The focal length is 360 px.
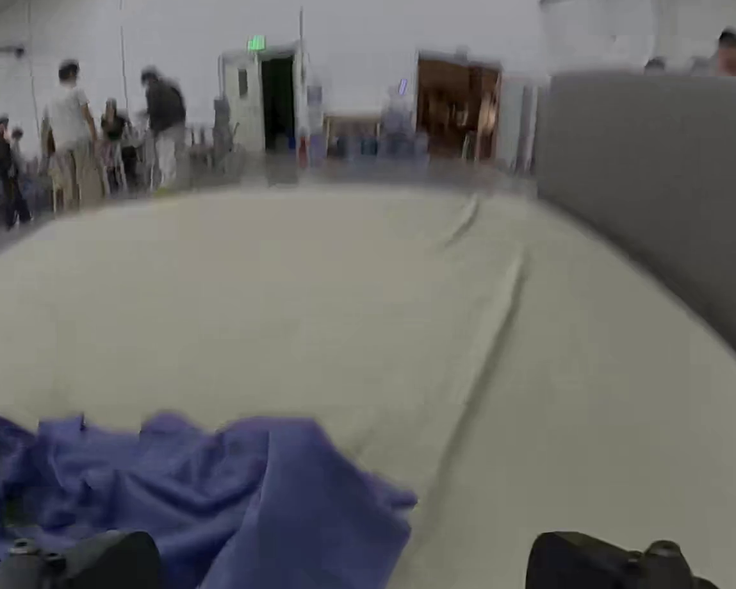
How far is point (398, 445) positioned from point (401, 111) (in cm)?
661.7

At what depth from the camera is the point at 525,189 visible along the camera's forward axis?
4.677 m

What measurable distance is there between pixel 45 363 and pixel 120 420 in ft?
0.675

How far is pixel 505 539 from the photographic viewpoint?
205 millimetres

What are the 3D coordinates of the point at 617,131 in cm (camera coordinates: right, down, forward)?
(63.2, -44.4, 74.7)

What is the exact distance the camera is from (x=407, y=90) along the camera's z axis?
238.76 inches

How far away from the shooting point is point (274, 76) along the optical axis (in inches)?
231.30

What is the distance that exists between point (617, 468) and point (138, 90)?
26.533 feet

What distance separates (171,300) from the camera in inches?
19.54

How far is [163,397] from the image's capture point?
318 mm

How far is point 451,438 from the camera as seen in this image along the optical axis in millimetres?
291

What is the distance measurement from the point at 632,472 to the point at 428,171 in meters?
5.288

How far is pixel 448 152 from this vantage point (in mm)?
7141

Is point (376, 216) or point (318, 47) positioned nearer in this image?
point (376, 216)

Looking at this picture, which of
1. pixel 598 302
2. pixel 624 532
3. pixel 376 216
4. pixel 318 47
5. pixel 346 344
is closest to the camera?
pixel 624 532

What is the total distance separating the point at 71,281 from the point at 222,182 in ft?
13.772

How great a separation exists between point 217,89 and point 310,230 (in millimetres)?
6755

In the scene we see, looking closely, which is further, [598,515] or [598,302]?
[598,302]

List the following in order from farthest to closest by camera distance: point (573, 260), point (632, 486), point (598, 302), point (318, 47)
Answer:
point (318, 47) > point (573, 260) > point (598, 302) > point (632, 486)

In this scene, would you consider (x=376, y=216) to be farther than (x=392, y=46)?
No

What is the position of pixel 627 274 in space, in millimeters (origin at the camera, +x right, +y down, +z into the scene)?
(562, -68, 672)

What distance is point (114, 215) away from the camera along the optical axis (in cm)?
105.7

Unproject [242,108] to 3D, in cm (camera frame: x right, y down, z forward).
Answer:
(-222.4, -355.3, 607.0)
